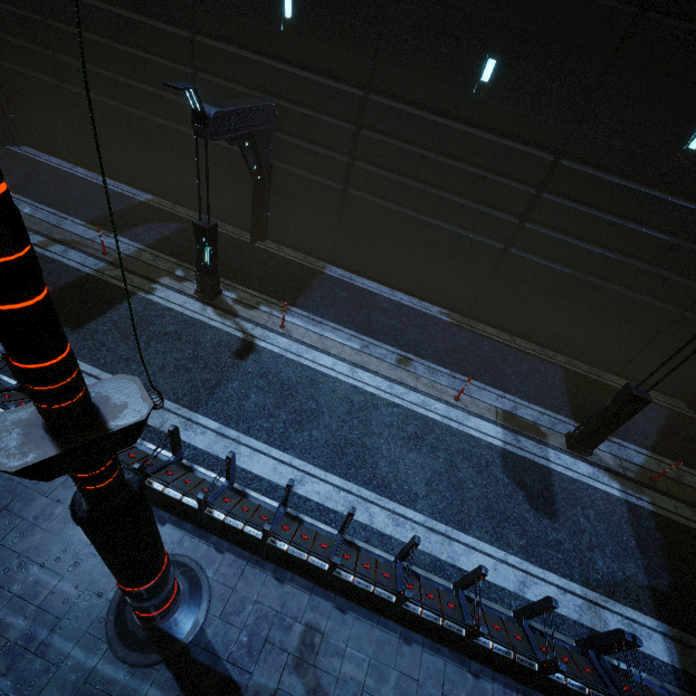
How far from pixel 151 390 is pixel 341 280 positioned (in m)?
7.92

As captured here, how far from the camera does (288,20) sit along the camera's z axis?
10482 millimetres

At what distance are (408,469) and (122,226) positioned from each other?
13184 mm

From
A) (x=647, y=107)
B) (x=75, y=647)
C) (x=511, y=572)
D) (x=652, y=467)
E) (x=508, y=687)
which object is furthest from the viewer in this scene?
(x=652, y=467)

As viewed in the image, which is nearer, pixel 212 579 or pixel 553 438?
pixel 212 579

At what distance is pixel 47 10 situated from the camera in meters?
12.4

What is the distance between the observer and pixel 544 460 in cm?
968

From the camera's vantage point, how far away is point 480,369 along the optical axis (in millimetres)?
11964

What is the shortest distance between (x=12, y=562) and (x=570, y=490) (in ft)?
37.9

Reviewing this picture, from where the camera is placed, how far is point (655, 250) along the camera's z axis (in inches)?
423

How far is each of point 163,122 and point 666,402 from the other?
21.3 meters

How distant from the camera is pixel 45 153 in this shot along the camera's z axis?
52.9ft

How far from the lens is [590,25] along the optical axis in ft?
28.0

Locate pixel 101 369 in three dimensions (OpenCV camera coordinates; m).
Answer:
(-5.93, 0.51, 8.63)

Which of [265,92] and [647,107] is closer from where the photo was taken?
[647,107]

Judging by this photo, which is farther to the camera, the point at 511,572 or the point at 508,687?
the point at 511,572

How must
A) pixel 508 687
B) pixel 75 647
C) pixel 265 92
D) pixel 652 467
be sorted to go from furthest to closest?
1. pixel 265 92
2. pixel 652 467
3. pixel 508 687
4. pixel 75 647

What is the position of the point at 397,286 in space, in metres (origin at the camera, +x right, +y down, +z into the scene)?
(2.00, -2.50, 14.50)

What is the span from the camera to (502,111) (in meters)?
10.2

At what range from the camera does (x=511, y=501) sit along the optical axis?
8.53m

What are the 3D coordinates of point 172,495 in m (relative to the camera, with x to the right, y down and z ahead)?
(-3.05, 2.57, 6.24)

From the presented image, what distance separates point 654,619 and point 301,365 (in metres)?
9.59

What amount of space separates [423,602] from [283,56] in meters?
14.5
